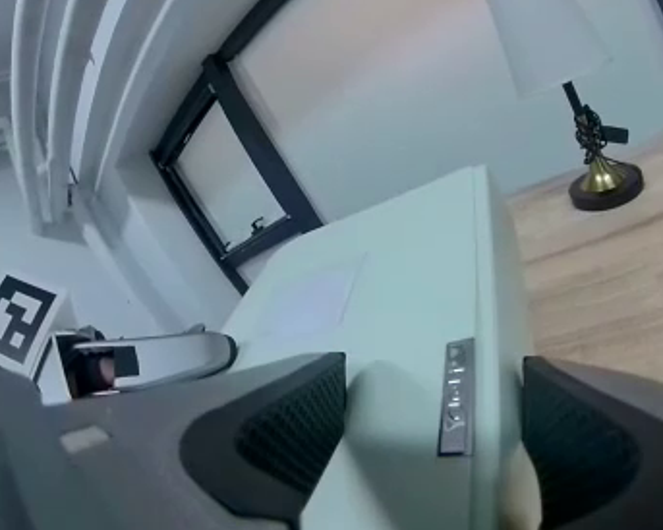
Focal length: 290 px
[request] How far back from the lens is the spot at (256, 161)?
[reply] approx. 1.353 metres
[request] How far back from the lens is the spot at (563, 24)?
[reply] approx. 0.196 metres
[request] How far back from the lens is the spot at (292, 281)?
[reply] approx. 0.180 metres
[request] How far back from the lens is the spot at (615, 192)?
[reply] approx. 0.275 metres
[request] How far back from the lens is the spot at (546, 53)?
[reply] approx. 0.226 metres
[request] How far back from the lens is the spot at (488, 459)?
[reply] approx. 0.067 metres
